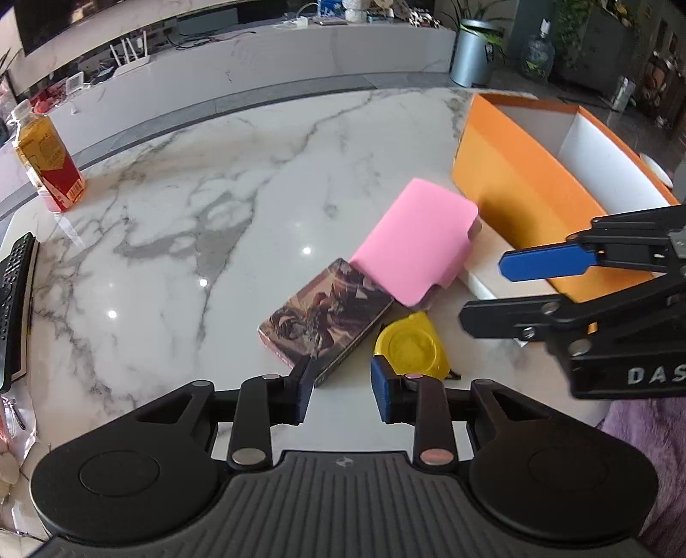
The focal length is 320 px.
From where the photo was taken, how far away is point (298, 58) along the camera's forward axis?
131.7cm

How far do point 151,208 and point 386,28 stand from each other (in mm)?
1685

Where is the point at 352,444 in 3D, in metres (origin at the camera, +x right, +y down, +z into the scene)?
(0.006, 0.109, 0.201)

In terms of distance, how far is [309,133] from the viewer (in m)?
0.403

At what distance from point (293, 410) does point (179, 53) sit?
1665 mm

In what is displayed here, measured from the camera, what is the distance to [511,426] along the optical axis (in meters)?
0.064

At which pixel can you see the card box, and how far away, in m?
(326, 318), 0.227 m

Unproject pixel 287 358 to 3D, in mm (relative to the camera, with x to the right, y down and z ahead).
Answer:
(-37, 48, 210)

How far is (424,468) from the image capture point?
5.5 centimetres

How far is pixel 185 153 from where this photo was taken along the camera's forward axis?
0.381m

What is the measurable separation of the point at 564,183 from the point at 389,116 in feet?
1.039

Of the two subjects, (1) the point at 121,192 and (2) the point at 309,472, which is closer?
(2) the point at 309,472

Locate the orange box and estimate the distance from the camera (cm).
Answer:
(523, 189), 24.8 cm

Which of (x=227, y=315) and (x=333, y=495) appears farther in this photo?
(x=227, y=315)

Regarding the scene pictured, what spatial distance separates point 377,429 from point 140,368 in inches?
7.69

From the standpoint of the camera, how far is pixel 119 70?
39.89 inches

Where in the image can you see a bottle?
(47, 168)

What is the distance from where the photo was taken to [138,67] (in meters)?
1.011

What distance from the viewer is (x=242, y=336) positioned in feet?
0.797
